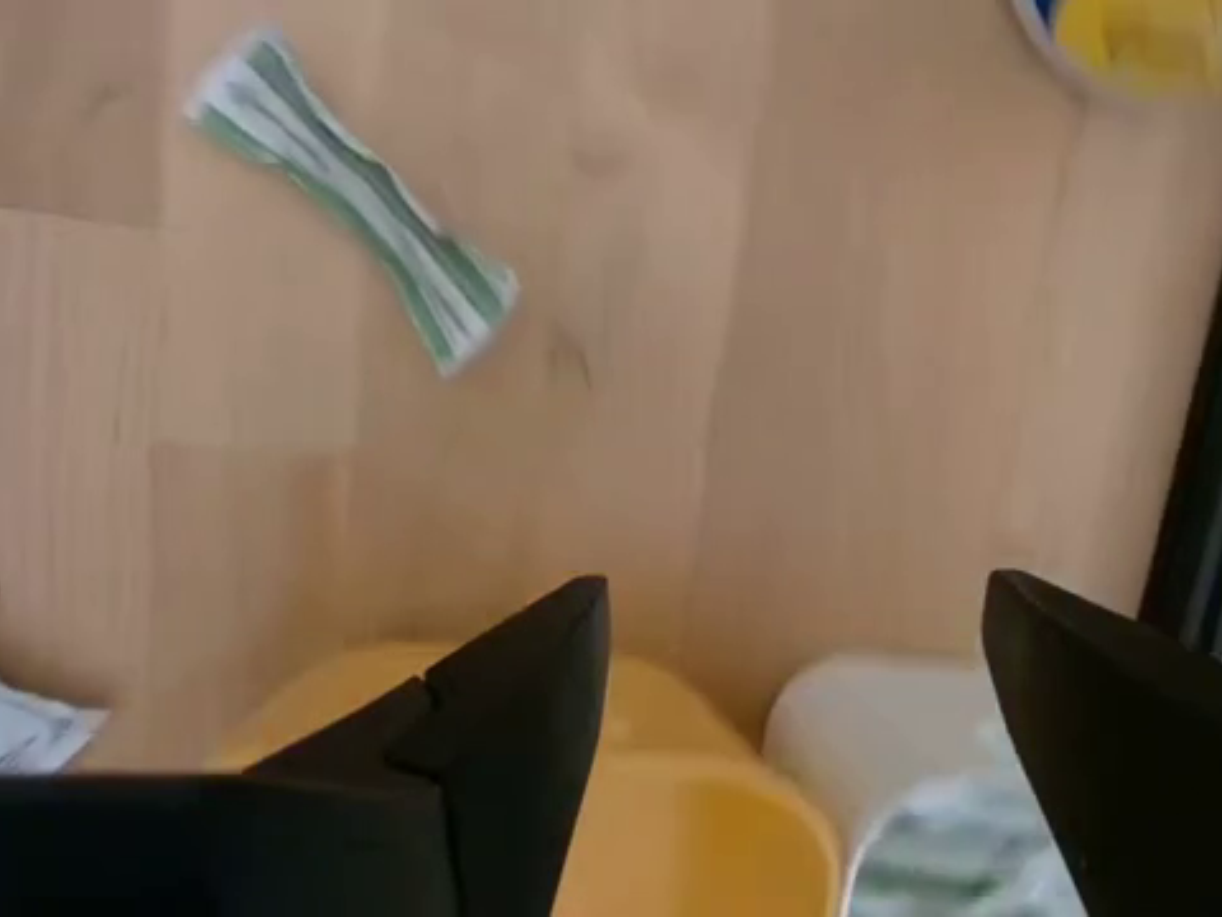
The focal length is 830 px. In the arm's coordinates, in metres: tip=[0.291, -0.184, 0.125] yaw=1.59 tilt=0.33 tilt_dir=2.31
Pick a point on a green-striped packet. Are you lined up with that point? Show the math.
Green-striped packet: pixel (255, 105)
Going straight down, the gripper lands at: (644, 465)
Error right in the picture ≈ -0.091 m
Error up in the picture ≈ 0.089 m
Picture right, in the arm's axes = (cos(yaw), sin(yaw)) = (cos(1.59), sin(1.59)) = (-0.019, 1.000)
Picture up, in the arm's axes = (-sin(yaw), cos(yaw)) = (-1.000, -0.019)
Move = error right × picture right + error up × picture up = -0.091 × (-0.019, 1.000) + 0.089 × (-1.000, -0.019) = (-0.087, -0.093) m
New position = tip + move = (0.291, -0.184) + (-0.087, -0.093) = (0.204, -0.277) m
Length of the move = √((-0.087)² + (-0.093)²) = 0.127 m
Lined up (within 0.02 m)? 0.127 ≥ 0.02, so no
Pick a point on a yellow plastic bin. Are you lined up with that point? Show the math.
Yellow plastic bin: pixel (701, 839)
Going straight down, the gripper lands at: (644, 465)
Error right in the picture ≈ 0.017 m
Error up in the picture ≈ -0.117 m
Picture right, in the arm's axes = (cos(yaw), sin(yaw)) = (cos(1.59), sin(1.59)) = (-0.019, 1.000)
Picture up, in the arm's axes = (-sin(yaw), cos(yaw)) = (-1.000, -0.019)
Move = error right × picture right + error up × picture up = 0.017 × (-0.019, 1.000) + (-0.117) × (-1.000, -0.019) = (0.117, 0.019) m
New position = tip + move = (0.291, -0.184) + (0.117, 0.019) = (0.408, -0.165) m
Length of the move = √(0.117² + 0.019²) = 0.119 m
Lined up (within 0.02 m)? 0.119 ≥ 0.02, so no
